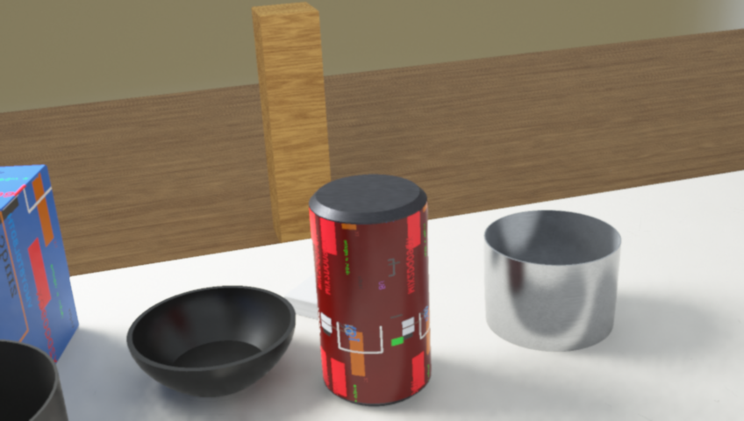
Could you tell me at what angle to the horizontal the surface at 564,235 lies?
roughly 89°
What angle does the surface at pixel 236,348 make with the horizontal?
roughly 0°
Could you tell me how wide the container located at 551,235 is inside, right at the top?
roughly 0.086 meters
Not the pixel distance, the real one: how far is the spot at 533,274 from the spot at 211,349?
roughly 0.211 meters
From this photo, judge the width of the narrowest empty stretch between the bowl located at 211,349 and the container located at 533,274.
roughly 0.126 meters
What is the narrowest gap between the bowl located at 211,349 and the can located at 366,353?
roughly 0.016 meters
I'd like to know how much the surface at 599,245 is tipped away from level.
roughly 89°
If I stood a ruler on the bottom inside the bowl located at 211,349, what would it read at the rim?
roughly 0.030 meters
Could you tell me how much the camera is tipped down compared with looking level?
roughly 23°
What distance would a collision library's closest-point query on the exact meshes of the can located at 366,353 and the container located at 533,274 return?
roughly 0.056 meters
